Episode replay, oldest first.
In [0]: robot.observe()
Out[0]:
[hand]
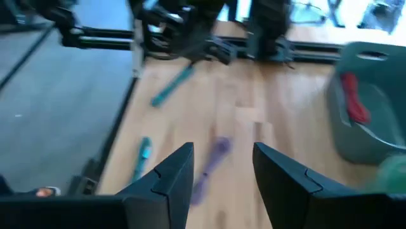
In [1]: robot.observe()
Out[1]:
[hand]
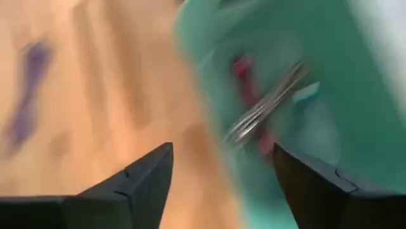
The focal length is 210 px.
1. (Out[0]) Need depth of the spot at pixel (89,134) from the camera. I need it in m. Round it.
Approx. 1.4 m.
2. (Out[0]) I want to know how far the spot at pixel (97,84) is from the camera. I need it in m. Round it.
Approx. 1.6 m.
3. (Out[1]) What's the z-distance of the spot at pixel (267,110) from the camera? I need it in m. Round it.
Approx. 0.3 m.
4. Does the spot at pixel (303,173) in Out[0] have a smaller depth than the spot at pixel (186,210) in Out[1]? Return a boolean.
True
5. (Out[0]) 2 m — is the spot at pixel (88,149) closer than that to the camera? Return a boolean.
True
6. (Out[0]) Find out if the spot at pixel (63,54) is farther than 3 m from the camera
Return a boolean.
False
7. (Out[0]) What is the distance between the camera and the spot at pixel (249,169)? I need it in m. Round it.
Approx. 0.4 m.
